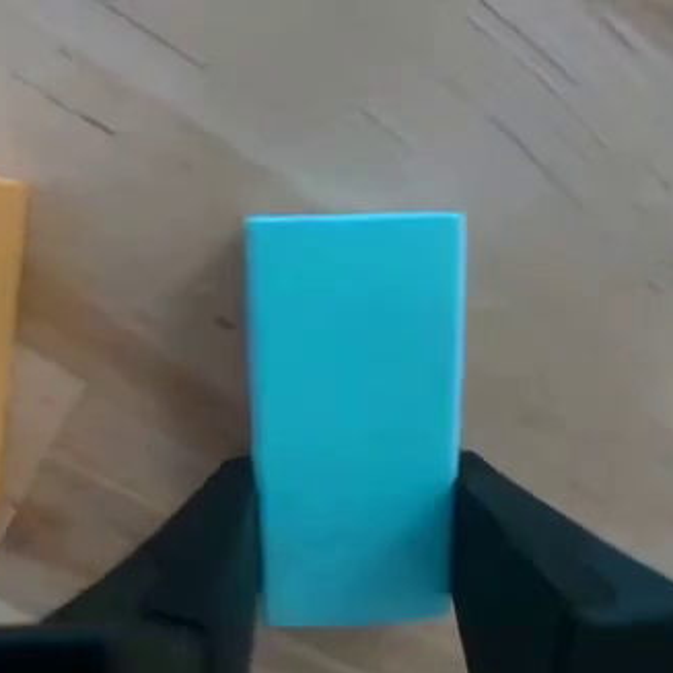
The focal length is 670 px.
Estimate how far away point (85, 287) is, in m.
0.105
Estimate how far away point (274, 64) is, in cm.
9.6
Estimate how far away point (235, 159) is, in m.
0.099
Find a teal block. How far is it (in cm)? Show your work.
Position in the image: (355, 276)
Edge pixels: (356, 215), (356, 624)
Apparent span = 624 - 215 = 409 px
Physical span ~ 5.8 cm
Depth = focal length * physical span / apparent span = 670 * 5.8 / 409 = 9.5 cm
